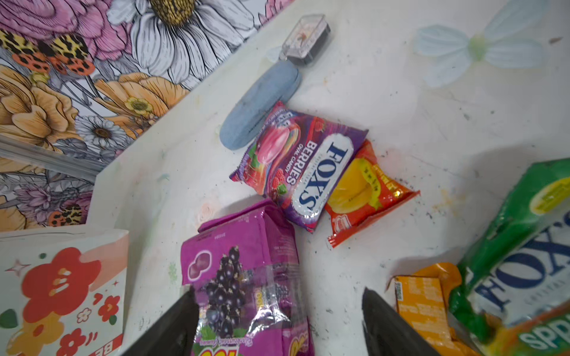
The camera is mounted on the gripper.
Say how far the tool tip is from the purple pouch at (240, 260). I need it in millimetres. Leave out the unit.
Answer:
111
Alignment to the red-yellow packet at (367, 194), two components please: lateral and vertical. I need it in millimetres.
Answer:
82 right, 0 up
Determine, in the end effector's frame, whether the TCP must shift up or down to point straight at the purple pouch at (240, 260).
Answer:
down
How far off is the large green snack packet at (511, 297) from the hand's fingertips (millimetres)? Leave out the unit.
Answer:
142
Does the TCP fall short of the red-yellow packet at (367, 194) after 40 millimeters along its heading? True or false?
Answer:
true
